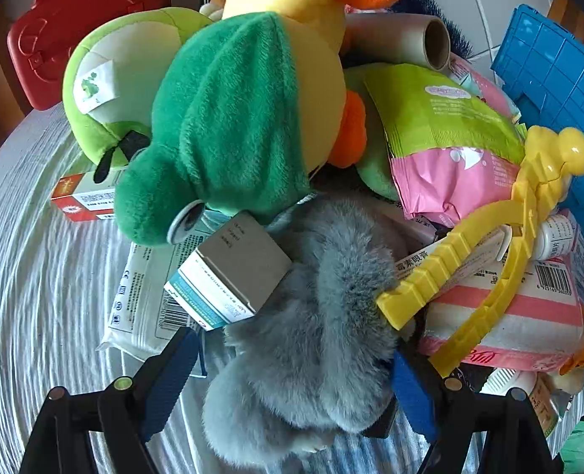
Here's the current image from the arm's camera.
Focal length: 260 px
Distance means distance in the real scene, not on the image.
| the point at [103, 365] ↔ the point at [222, 468] distance | 105 millimetres. |
| greater camera distance (the point at [216, 339], the point at [478, 200]) | The point at [216, 339]. |
| lens-to-point at [198, 415] distance | 120 millimetres. |
| further back: the point at [103, 365] or the point at [312, 344] | The point at [103, 365]. |
| estimated depth of the point at [498, 261] | 118 millimetres. |
| the point at [478, 200]–the point at [216, 339] distance | 172 millimetres. |
| the point at [222, 468] depth estimate | 104 millimetres. |
